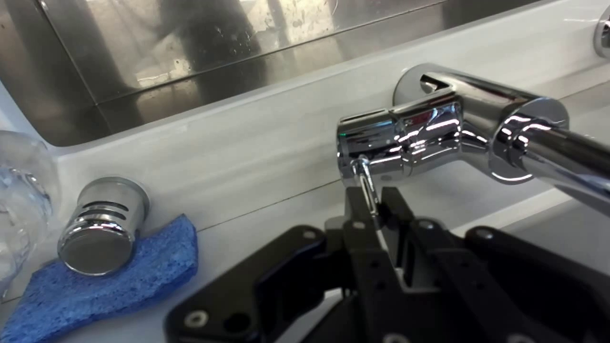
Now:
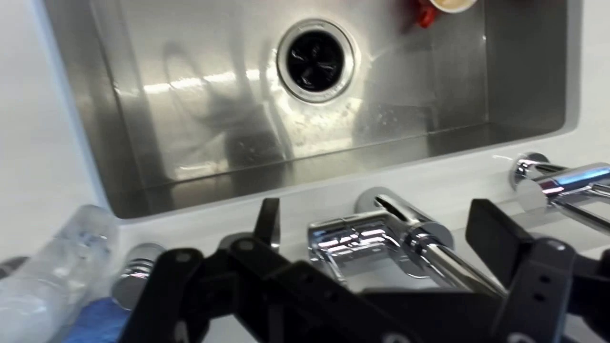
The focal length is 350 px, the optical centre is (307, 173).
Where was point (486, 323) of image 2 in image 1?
on the gripper
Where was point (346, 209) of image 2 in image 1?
[381, 98]
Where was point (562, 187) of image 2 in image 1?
out of view
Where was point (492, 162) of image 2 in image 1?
[575, 13]
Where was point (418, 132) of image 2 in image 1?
out of view
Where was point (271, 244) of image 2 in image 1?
on the gripper
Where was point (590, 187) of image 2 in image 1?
out of view
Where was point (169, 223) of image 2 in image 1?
[132, 144]
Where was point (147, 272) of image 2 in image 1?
[109, 220]
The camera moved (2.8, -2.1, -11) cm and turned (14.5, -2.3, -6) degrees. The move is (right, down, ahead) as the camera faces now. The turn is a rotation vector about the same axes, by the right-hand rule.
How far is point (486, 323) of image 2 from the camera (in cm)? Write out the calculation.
Match in image 1: it moves with the camera, so can't triangulate
Depth by eye ≈ 8.4 cm
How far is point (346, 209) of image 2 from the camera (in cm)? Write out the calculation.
Match in image 1: (381, 98)
Lens distortion: small
Without the rotation = (381, 98) rotated by (-14.5, 2.3, 6) degrees = (397, 196)
Shift in x = 397 - 346 = 51 px
Pixels from centre = 397 - 307 = 90 px
Depth = (focal length * move right - pixels from centre * move ahead) / shift = (350 * 2.8 - 90 * (-11)) / 51 = (980 - (-990)) / 51 = 1970 / 51 = 38.6 cm
